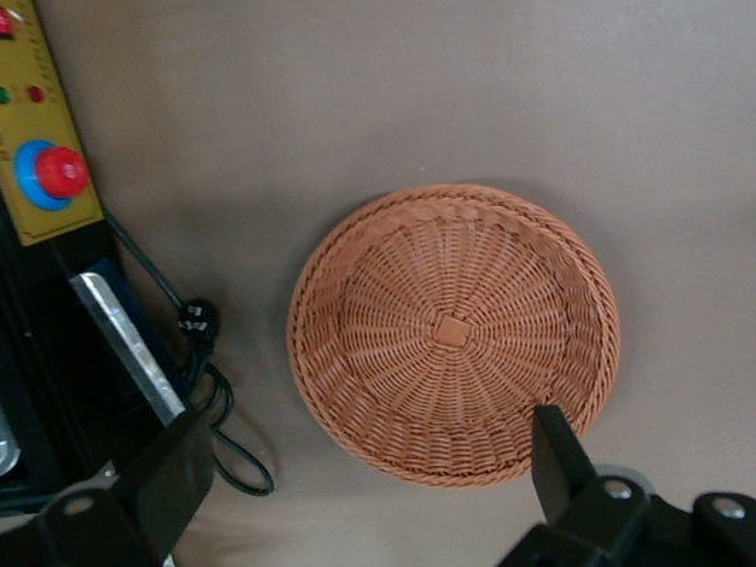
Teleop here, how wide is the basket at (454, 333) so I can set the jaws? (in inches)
11

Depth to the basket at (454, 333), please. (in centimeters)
52

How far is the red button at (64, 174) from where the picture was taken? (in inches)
18

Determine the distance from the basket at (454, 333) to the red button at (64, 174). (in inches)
14

